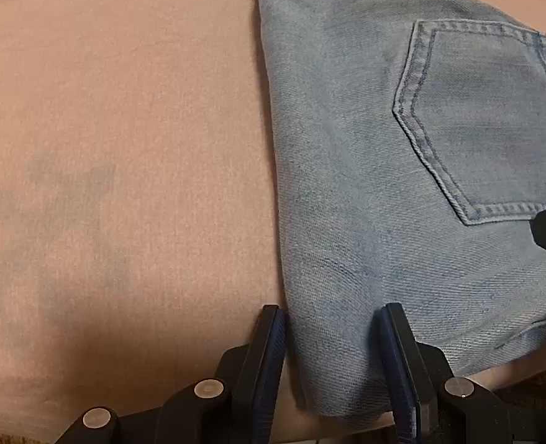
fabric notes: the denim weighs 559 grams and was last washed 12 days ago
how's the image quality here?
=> a bit soft and grainy
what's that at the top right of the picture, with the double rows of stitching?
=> it's a patch pocket sewn onto the blue fabric.
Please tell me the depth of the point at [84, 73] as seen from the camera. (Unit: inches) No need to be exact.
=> 6 inches
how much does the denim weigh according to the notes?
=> the notes say it weighs 559 grams.
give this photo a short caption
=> robot gripper at a piece of denim
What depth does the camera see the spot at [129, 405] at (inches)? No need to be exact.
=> 4 inches
